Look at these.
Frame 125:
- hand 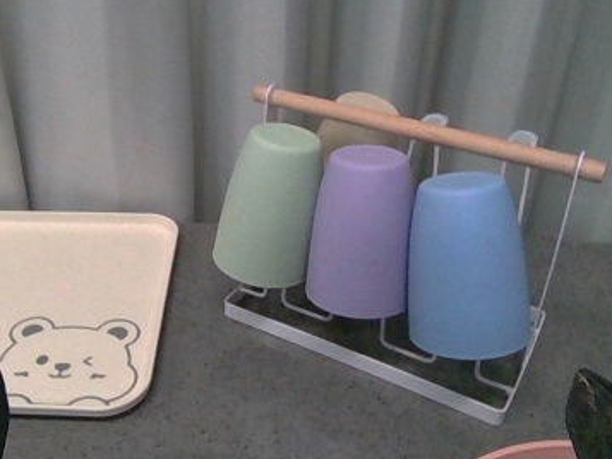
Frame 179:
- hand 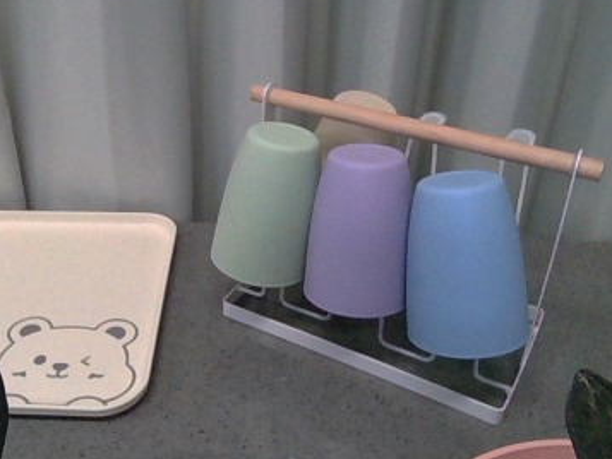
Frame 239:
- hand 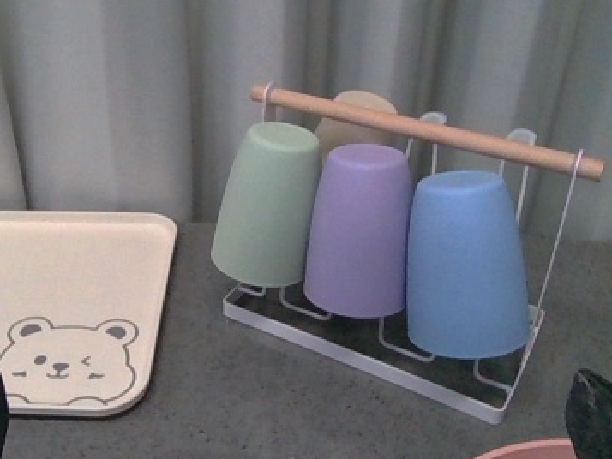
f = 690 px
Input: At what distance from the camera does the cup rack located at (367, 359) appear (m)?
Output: 0.52
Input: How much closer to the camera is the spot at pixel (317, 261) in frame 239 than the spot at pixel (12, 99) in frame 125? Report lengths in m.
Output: 0.15
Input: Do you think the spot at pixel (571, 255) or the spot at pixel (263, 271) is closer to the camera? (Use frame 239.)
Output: spot at pixel (263, 271)
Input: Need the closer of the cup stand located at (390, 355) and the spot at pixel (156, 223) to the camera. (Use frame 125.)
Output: cup stand located at (390, 355)
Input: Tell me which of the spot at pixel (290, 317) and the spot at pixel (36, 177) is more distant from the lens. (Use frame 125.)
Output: spot at pixel (36, 177)
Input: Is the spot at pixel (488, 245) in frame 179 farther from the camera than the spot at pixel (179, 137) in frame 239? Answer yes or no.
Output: No.
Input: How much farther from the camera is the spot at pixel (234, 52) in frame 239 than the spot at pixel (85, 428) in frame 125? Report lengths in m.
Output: 0.18
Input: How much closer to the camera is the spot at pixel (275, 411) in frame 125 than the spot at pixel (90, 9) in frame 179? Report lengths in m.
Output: 0.10
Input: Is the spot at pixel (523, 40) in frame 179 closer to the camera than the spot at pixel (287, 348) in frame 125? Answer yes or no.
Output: No.
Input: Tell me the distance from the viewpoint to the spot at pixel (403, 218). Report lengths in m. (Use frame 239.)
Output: 0.46
